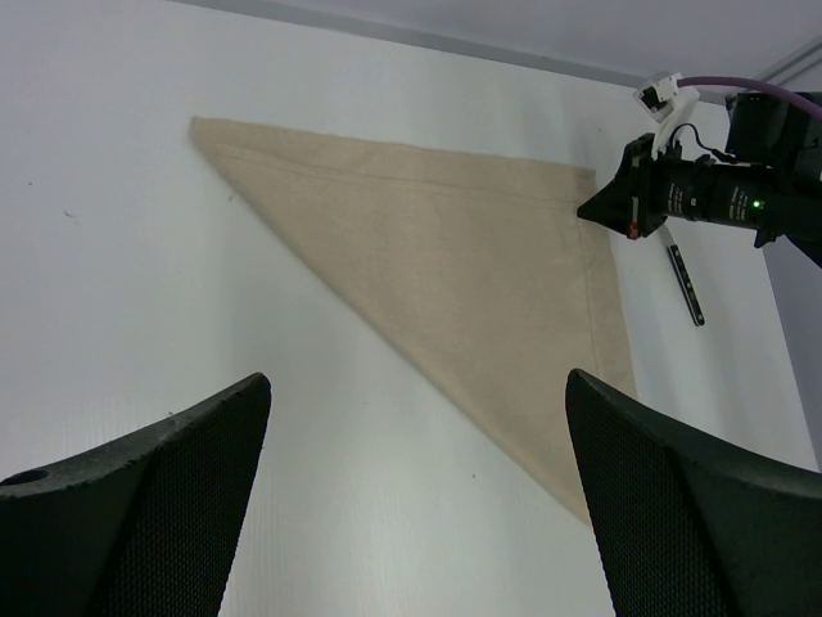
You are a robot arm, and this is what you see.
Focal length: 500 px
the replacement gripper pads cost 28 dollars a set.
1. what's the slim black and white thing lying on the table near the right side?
looks like a pen or marker
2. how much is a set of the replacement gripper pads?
28 dollars
3. Please say if the napkin at [450, 246] is on the left or right of the tool.
Right.
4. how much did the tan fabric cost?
i can't tell what it cost from a photo.
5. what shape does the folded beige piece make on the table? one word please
triangle
